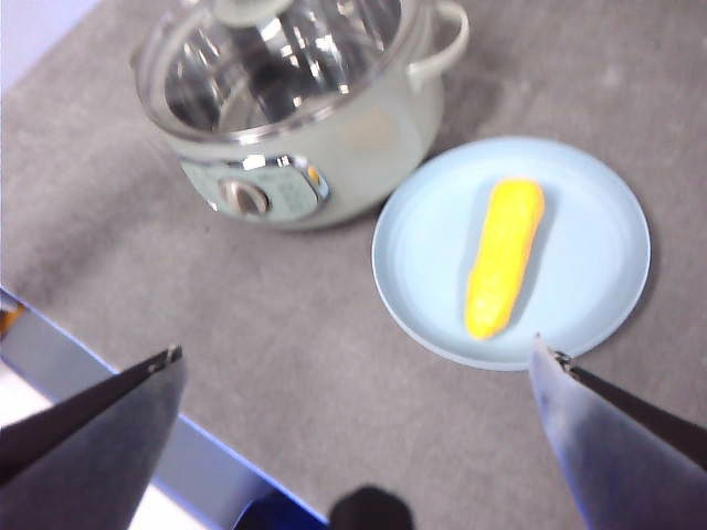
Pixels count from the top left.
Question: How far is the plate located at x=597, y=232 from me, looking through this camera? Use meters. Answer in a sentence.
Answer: The depth is 0.38 metres.

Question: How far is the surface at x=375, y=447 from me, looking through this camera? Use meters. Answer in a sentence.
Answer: The depth is 0.35 metres.

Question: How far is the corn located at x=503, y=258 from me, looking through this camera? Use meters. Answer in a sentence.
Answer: The depth is 0.35 metres.

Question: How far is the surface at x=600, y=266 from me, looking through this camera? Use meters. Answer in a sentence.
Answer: The depth is 0.36 metres.

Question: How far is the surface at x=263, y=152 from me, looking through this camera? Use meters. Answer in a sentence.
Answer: The depth is 0.34 metres.

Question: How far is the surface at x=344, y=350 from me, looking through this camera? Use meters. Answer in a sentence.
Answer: The depth is 0.39 metres.

